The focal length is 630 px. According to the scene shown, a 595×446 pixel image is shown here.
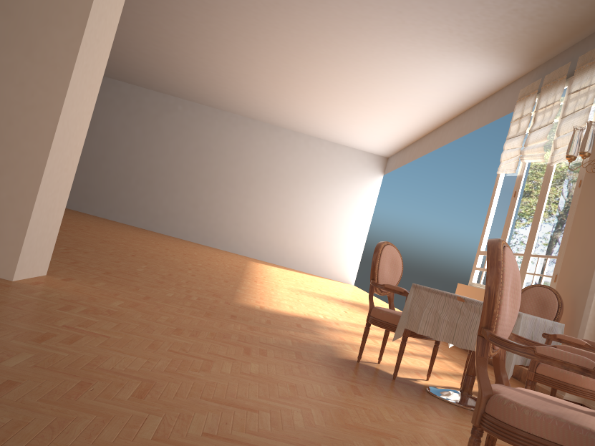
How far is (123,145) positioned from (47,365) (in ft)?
55.7

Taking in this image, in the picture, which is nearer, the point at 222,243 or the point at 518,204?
the point at 518,204

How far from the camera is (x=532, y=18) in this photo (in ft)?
24.1

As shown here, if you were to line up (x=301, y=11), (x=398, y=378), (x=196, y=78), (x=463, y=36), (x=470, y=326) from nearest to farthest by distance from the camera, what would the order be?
(x=470, y=326)
(x=398, y=378)
(x=463, y=36)
(x=301, y=11)
(x=196, y=78)

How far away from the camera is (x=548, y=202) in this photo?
7029 millimetres

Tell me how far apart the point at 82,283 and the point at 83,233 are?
228 inches

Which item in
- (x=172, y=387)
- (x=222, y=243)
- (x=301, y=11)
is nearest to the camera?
(x=172, y=387)

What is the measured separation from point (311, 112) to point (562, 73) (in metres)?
8.83

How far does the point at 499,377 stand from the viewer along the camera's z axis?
229cm

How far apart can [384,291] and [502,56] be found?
533 cm

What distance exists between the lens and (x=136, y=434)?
2037 mm

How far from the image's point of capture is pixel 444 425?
334 centimetres

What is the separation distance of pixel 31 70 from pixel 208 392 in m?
2.67

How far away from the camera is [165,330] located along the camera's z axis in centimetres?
392

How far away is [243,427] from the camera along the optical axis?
241cm

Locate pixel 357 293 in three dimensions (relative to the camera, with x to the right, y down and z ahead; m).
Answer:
(1.40, 1.65, 14.70)

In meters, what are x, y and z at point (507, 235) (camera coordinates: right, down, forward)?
(2.65, 0.15, 7.94)

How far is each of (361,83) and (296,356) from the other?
28.4 ft

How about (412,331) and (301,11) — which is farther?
(301,11)

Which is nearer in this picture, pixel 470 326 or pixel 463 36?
pixel 470 326

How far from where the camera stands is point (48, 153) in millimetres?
4248

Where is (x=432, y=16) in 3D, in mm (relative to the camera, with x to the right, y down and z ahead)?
(1728, -2645, 8118)

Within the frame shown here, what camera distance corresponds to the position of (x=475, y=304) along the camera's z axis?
3897 mm
